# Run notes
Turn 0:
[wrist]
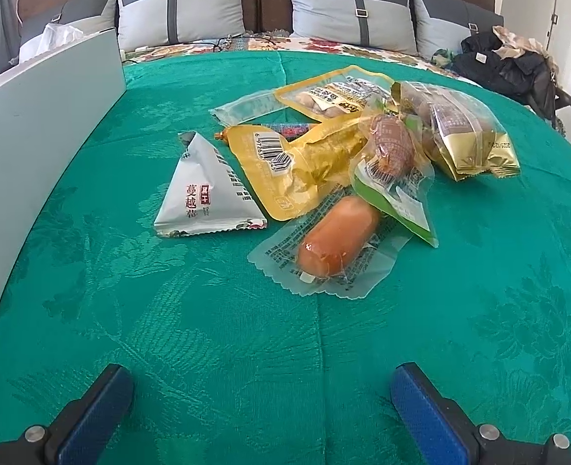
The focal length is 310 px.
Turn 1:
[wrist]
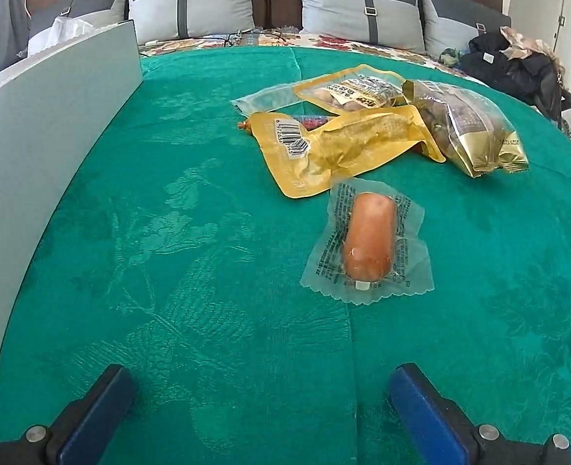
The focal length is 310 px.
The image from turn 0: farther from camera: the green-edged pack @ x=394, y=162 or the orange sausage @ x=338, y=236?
green-edged pack
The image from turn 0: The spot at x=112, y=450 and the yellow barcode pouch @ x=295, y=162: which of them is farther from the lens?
yellow barcode pouch @ x=295, y=162
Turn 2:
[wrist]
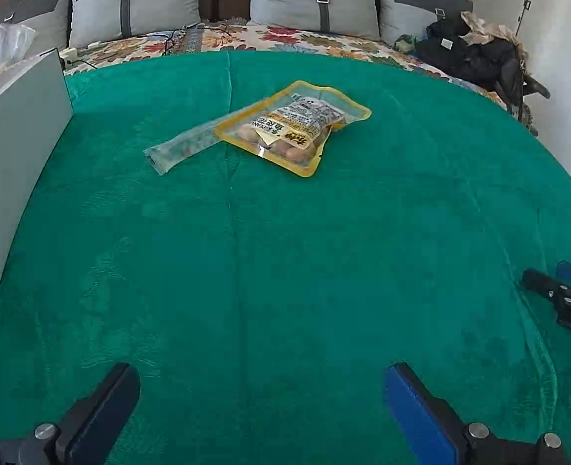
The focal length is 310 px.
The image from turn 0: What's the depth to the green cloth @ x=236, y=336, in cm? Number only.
11.8
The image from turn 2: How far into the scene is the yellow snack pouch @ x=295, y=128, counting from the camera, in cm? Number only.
25.9
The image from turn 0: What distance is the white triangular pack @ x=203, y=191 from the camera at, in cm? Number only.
14.5
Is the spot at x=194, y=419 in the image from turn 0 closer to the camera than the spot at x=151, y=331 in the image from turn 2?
Yes
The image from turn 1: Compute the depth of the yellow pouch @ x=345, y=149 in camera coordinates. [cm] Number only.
19.8
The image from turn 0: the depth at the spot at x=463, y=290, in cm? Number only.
14.1
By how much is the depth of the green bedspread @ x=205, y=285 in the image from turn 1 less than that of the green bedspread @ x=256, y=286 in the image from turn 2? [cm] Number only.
4.0
